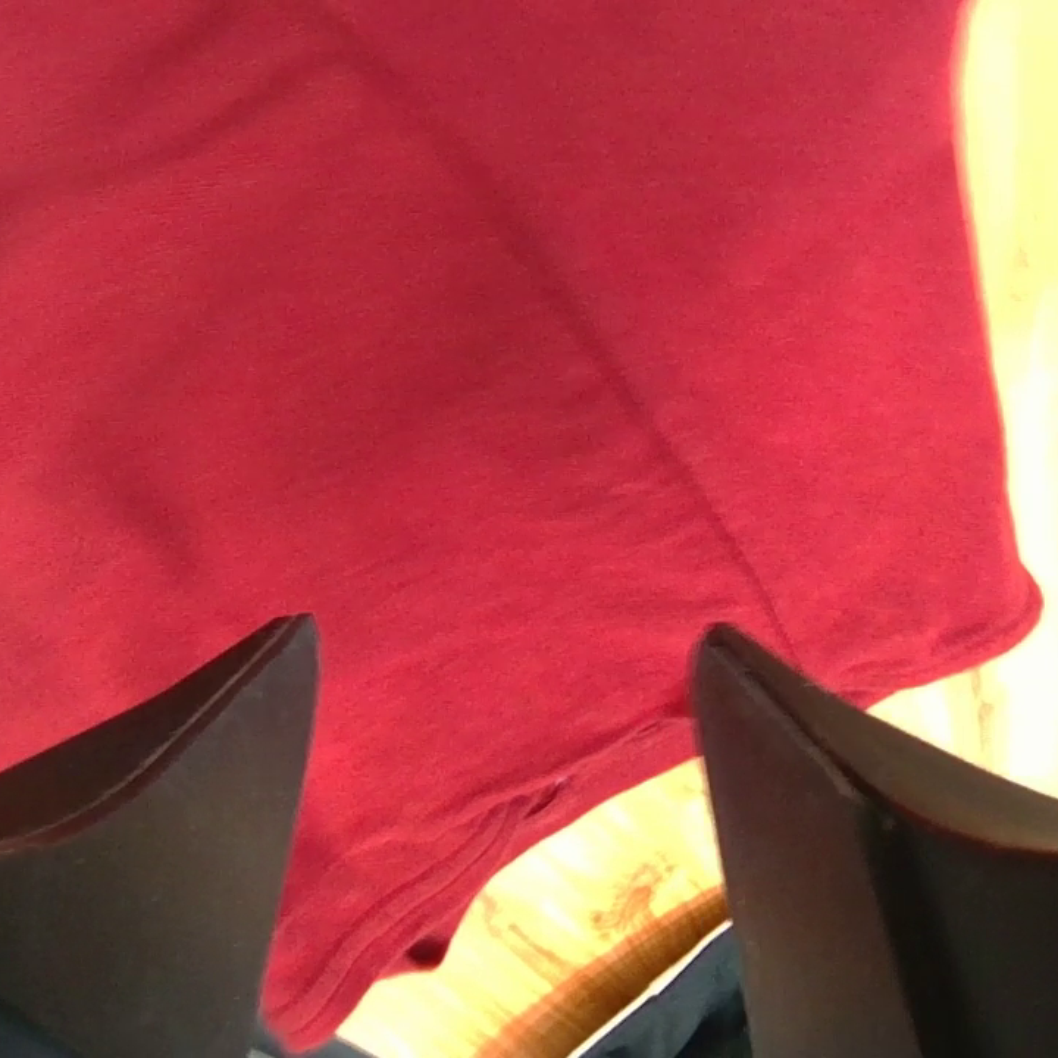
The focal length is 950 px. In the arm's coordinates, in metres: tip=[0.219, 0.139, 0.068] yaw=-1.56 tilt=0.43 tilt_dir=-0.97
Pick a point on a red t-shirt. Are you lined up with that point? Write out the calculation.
Red t-shirt: at (153, 321)
Going straight down, the gripper lands at: (402, 454)
Offset right in the picture ~ -0.041 m
Offset up in the picture ~ 0.036 m
Picture right, in the arm's axes = (cos(yaw), sin(yaw)) = (cos(-1.56), sin(-1.56)) = (0.011, -1.000)
Picture up, in the arm's axes = (-sin(yaw), cos(yaw)) = (1.000, 0.011)
Move = offset right * picture right + offset up * picture up = -0.041 * (0.011, -1.000) + 0.036 * (1.000, 0.011) = (0.036, 0.041) m
Target = tip + move = (0.219, 0.139) + (0.036, 0.041) = (0.255, 0.180) m
Length of the move = sqrt(0.036**2 + 0.041**2) = 0.055 m
Lined up (within 0.02 m)? 0.055 >= 0.02, so no
